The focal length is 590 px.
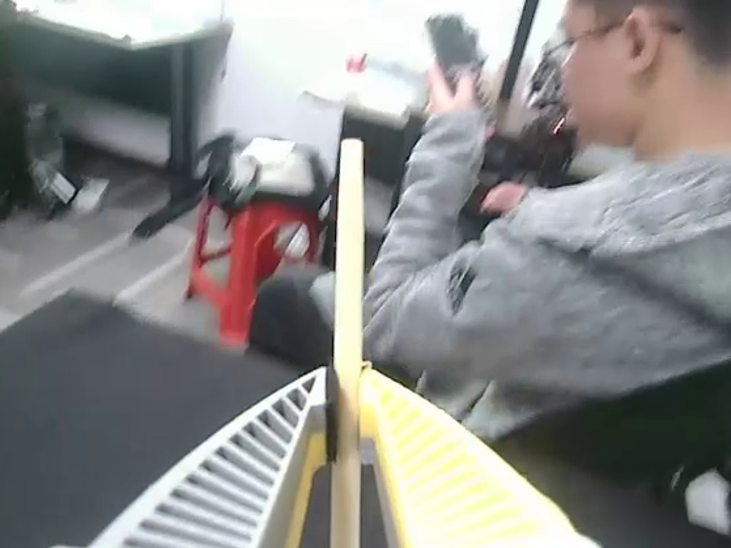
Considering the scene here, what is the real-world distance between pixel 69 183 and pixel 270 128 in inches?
32.42

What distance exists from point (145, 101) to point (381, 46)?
86.4 cm

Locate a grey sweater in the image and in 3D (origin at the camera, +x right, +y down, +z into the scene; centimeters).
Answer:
[591,271], at (20.4, -0.2, 53.7)

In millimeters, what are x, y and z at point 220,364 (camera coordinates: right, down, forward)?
(-152, 95, 624)

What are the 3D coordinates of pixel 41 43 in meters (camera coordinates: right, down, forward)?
(-1.141, -0.810, 2.107)

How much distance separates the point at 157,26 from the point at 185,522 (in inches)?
82.40

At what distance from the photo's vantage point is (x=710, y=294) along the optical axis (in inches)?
19.46

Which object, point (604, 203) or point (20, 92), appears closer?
point (604, 203)

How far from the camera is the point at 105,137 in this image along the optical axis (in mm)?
2413

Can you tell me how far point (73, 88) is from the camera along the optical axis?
2.190 m

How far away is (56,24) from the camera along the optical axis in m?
1.759

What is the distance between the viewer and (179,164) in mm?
2274

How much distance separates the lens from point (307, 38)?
200.9cm

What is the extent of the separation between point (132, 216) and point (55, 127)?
411mm

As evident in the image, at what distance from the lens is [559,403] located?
2.003ft

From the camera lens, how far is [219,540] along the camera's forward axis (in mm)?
82

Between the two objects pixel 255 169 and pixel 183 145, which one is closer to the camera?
pixel 255 169

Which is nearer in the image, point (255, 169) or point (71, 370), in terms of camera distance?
point (71, 370)
